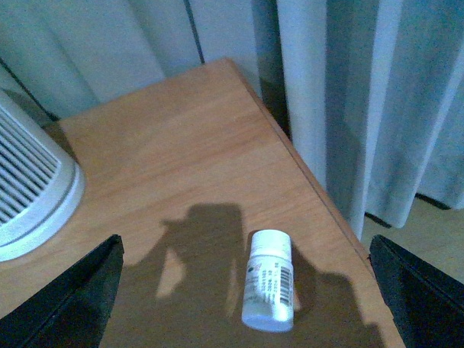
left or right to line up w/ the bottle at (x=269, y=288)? Right
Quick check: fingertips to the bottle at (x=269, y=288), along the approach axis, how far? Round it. Approximately 2 in
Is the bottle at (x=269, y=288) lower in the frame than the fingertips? Yes
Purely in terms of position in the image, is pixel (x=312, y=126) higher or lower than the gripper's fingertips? Higher
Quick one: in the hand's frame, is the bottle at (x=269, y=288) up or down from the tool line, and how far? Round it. Down: 3 in
